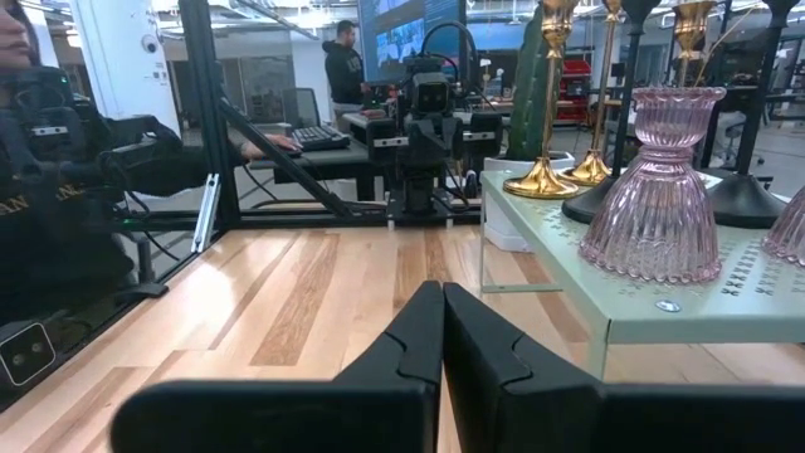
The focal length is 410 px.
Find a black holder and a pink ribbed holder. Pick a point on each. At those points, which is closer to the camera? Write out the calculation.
Black holder: pixel (580, 208), depth ≈ 29.3 cm
Pink ribbed holder: pixel (649, 240), depth ≈ 19.5 cm
Depths: 19.5 < 29.3
Closer to the camera: pink ribbed holder
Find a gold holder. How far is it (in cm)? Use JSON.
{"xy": [541, 186], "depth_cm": 35.8}
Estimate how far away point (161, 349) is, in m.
0.41
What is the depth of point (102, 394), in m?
0.35
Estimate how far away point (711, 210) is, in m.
0.20
